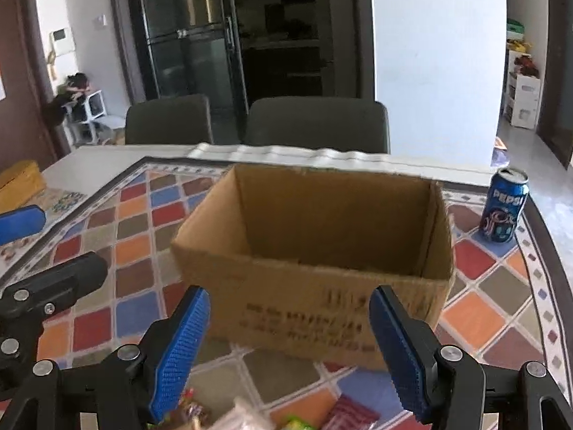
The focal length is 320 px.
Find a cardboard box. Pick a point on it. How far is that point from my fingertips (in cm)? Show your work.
Where the fingertips would meet: at (292, 292), depth ≈ 12.9 cm
Cardboard box: at (291, 251), depth ≈ 41.1 cm
Forward = object depth - fingertip depth = 41.1 - 12.9 = 28.2 cm
Right of the fingertips ≈ 0.2 cm
Down from the fingertips ≈ 2.4 cm
Straight-line distance = sqrt(forward^2 + right^2 + down^2) = sqrt(28.2^2 + 0.2^2 + 2.4^2) = 28.3 cm
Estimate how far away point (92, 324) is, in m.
0.356
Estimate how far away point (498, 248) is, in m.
0.404
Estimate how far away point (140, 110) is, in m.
1.006
